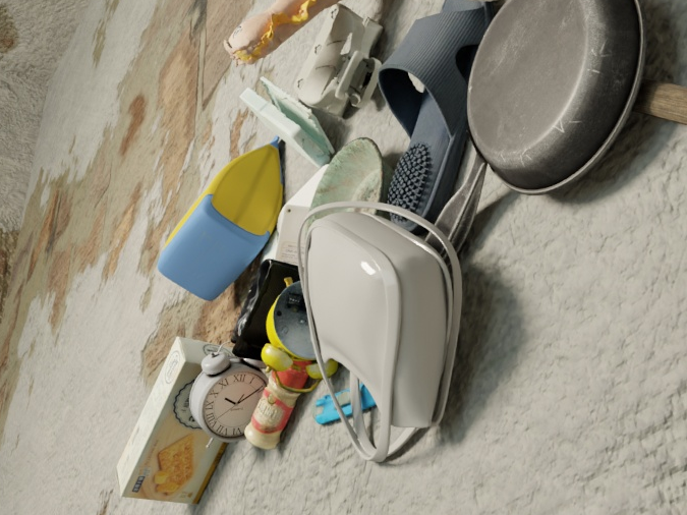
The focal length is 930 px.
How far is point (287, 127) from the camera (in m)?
1.16
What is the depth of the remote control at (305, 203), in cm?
114.8
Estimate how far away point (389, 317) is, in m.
0.79
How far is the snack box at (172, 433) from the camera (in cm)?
115.6
